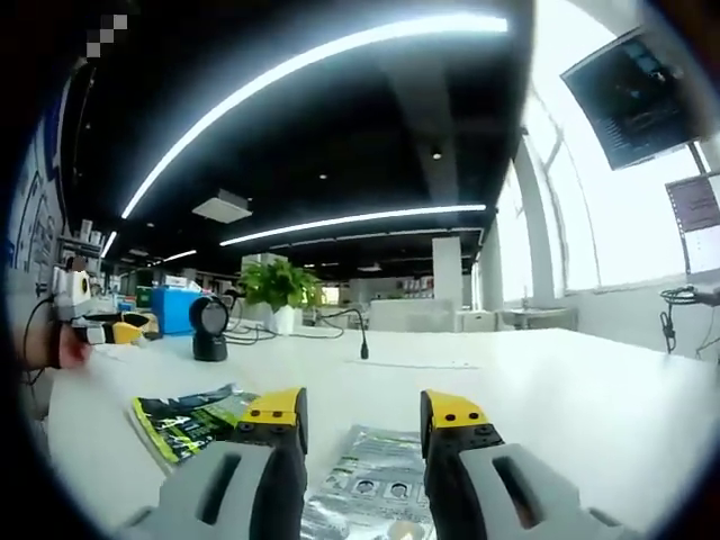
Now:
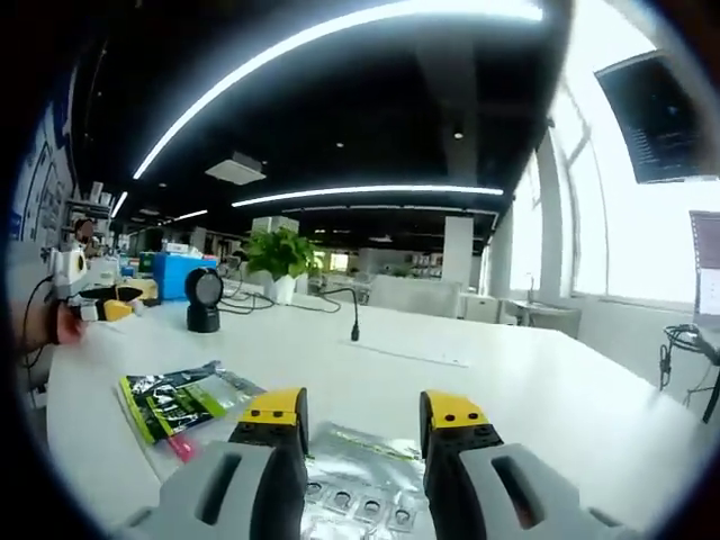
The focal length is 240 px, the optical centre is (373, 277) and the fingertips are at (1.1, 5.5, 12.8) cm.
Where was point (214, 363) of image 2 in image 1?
[230, 386]
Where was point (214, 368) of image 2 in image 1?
[231, 390]
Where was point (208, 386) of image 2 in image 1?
[228, 406]
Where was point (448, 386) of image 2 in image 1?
[450, 390]
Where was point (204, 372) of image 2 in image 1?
[221, 394]
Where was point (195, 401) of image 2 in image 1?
[217, 419]
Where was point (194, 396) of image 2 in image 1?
[215, 415]
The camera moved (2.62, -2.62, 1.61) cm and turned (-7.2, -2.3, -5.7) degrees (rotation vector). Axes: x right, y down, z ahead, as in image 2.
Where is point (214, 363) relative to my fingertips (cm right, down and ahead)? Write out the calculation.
In image 1: (230, 386)
Lens distortion: too large to triangulate
Depth by eye ~ 25.4 cm
Right of the camera ~ -21.5 cm
Down from the camera ~ 11.7 cm
Offset = (right, down, depth) - fingertips = (-21.5, 11.7, 25.4) - (1.1, 5.5, 12.8) = (-22.6, 6.2, 12.6) cm
Between the fingers? no
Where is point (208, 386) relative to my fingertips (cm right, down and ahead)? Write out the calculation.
In image 1: (228, 406)
Lens distortion: too large to triangulate
Depth by eye ~ 19.9 cm
Right of the camera ~ -18.5 cm
Down from the camera ~ 12.2 cm
Offset = (right, down, depth) - fingertips = (-18.5, 12.2, 19.9) - (1.1, 5.5, 12.8) = (-19.6, 6.7, 7.1) cm
Between the fingers? no
